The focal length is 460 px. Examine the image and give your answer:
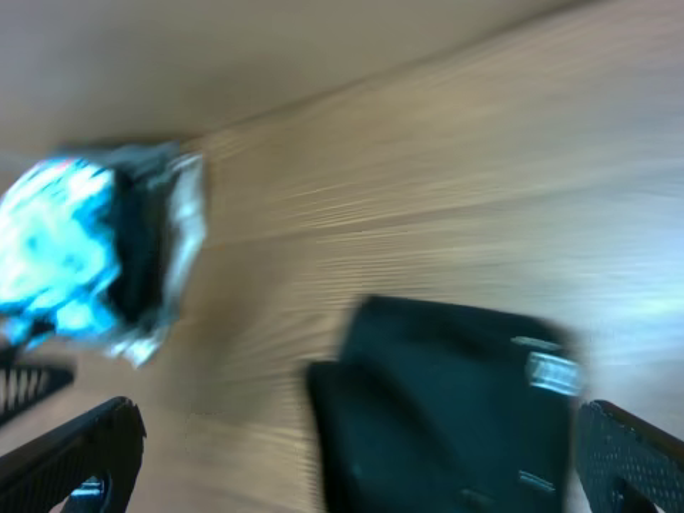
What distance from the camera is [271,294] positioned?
0.53 metres

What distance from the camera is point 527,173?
1.256 ft

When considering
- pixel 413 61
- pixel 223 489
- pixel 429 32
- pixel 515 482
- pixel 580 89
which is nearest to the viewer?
pixel 515 482

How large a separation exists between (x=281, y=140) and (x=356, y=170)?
0.13 meters

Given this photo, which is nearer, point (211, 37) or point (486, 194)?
point (486, 194)

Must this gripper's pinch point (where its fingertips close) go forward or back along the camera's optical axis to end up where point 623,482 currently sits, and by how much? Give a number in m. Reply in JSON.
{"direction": "back", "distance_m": 0.017}

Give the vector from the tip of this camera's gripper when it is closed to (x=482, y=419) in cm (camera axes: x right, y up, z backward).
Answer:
(10.1, -8.7, -24.5)

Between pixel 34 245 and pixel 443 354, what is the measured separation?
1.514 ft

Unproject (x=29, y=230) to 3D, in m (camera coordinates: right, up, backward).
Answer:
(-0.353, 0.030, -0.530)

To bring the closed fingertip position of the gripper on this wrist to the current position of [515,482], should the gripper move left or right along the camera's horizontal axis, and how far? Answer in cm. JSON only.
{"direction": "right", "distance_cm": 11.9}

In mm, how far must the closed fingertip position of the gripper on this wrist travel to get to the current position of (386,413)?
309

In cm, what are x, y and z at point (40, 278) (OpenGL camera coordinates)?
(-33.2, -2.4, -51.8)

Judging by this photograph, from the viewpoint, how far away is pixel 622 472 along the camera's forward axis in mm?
77

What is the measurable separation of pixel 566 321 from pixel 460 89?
0.24m

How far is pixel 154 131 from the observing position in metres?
0.65

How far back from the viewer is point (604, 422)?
0.08m

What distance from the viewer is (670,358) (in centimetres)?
30.2

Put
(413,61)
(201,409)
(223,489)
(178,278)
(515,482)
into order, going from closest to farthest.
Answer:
(515,482) → (413,61) → (223,489) → (201,409) → (178,278)

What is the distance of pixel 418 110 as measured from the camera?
0.46 meters

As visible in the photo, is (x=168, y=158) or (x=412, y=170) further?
(x=168, y=158)

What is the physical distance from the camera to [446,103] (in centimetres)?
44.3

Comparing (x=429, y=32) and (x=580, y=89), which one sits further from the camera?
(x=429, y=32)

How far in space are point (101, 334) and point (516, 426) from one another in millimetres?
472

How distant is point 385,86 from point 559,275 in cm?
27.0

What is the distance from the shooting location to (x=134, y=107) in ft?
1.89

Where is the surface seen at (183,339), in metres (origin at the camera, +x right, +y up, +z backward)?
(-0.204, -0.107, -0.603)

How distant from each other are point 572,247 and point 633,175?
0.07 metres
